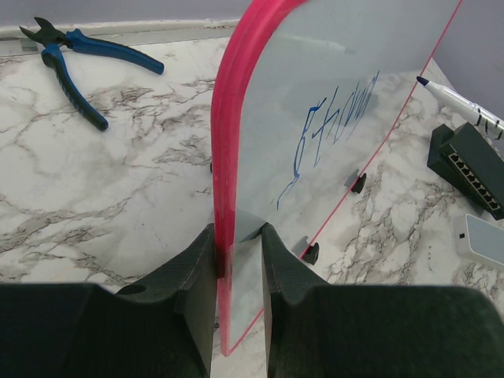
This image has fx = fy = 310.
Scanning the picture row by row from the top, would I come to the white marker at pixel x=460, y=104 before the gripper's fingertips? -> yes
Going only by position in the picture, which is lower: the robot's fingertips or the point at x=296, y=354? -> the point at x=296, y=354
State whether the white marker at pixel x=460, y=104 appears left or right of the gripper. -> right
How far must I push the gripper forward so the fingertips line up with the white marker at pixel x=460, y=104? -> 70 mm
